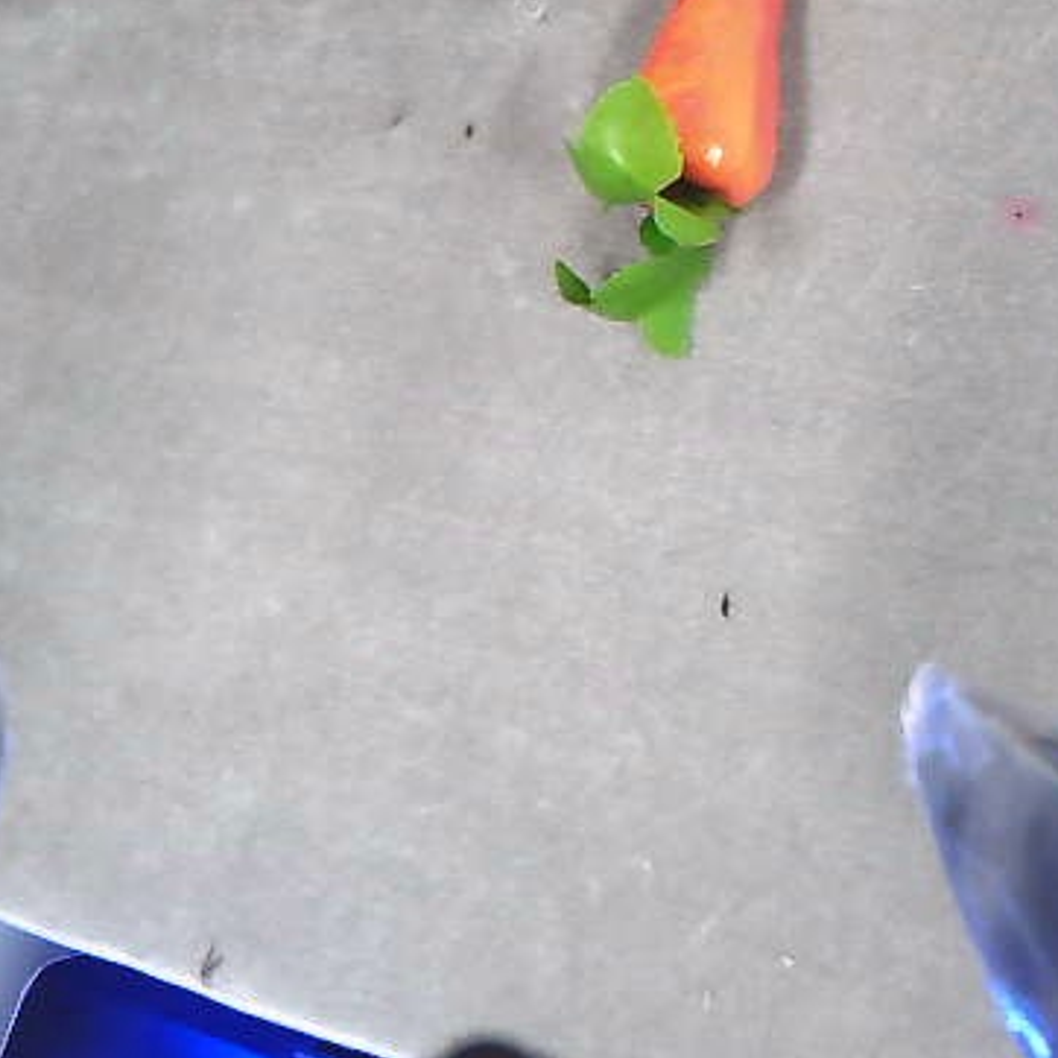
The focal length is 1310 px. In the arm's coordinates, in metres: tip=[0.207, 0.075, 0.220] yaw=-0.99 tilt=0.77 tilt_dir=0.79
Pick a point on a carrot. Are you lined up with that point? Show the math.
Carrot: at (714, 65)
Where the gripper would land if lowered vertically: (627, 868)
Offset right in the picture: about 0.035 m
Offset up in the picture: about 0.202 m
Picture right, in the arm's axes = (cos(yaw), sin(yaw)) = (cos(-0.99), sin(-0.99)) = (0.549, -0.836)
Picture up, in the arm's axes = (-sin(yaw), cos(yaw)) = (0.836, 0.549)
Move = offset right * picture right + offset up * picture up = 0.035 * (0.549, -0.836) + 0.202 * (0.836, 0.549) = (0.188, 0.082) m
Goal = tip + move = (0.207, 0.075) + (0.188, 0.082) = (0.395, 0.157) m
Length of the move = sqrt(0.188^2 + 0.082^2) = 0.205 m
Lined up (within 0.02 m)? 0.205 >= 0.02, so no
